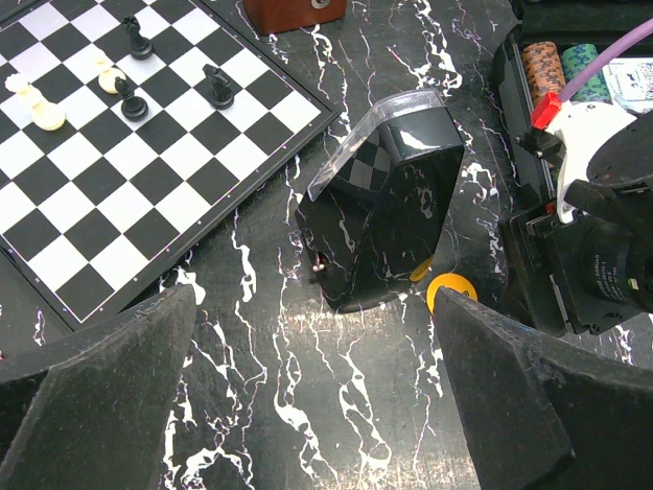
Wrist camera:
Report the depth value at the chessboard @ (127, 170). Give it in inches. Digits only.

14.4

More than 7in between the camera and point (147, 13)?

Yes.

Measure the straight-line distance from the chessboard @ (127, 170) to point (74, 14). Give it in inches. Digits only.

7.6

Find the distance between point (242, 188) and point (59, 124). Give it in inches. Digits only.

7.1

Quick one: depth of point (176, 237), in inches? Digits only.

13.9

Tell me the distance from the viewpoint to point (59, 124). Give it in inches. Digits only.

14.5

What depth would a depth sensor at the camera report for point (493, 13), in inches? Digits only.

19.2

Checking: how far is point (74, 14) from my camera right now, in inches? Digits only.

16.2

